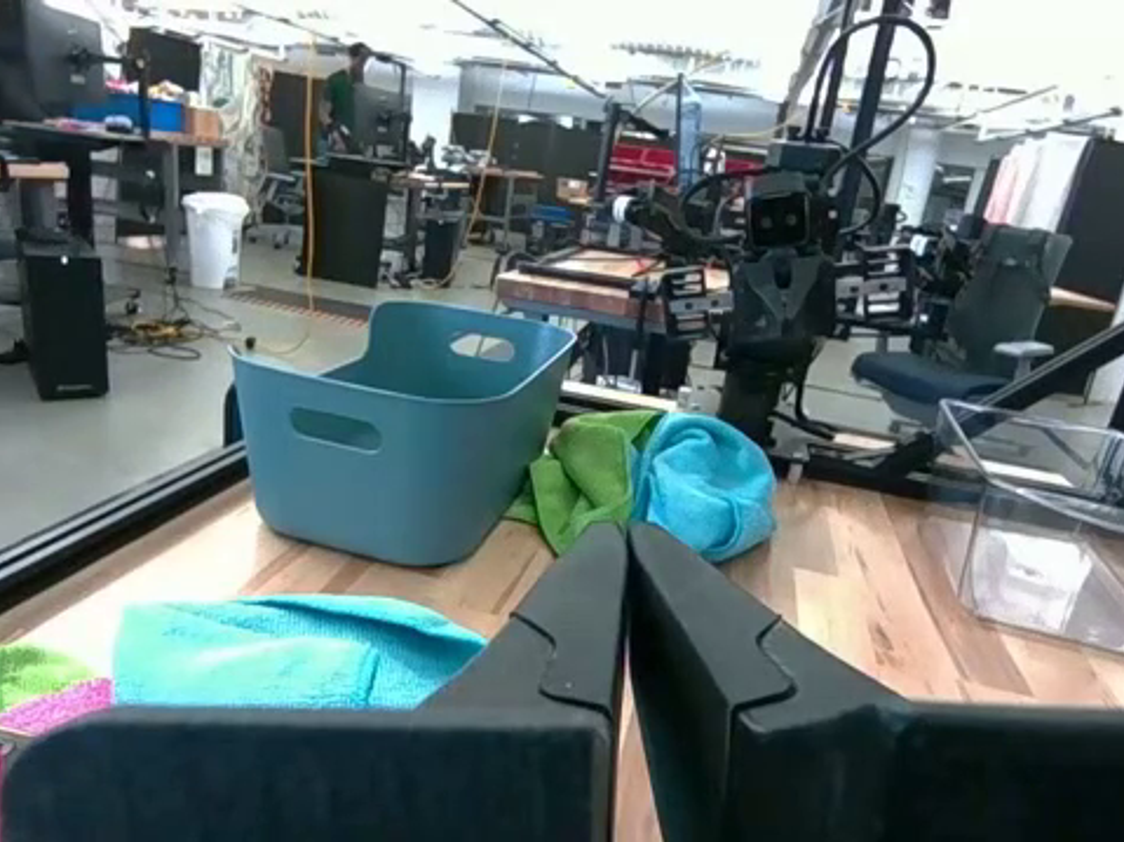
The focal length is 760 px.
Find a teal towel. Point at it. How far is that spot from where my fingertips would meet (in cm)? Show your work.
Where the fingertips would meet: pixel (631, 562), depth ≈ 11.0 cm
Teal towel: pixel (705, 493), depth ≈ 53.9 cm
Ahead = object depth - fingertip depth = 53.9 - 11.0 = 42.9 cm
Right of the fingertips ≈ 9.2 cm
Down from the fingertips ≈ 2.7 cm
Total distance = sqrt(ahead^2 + right^2 + down^2) = sqrt(42.9^2 + 9.2^2 + 2.7^2) = 44.0 cm
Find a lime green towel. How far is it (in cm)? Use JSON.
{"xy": [580, 484], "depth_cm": 54.9}
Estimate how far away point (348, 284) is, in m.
5.678
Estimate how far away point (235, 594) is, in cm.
43.2
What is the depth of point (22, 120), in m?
3.516
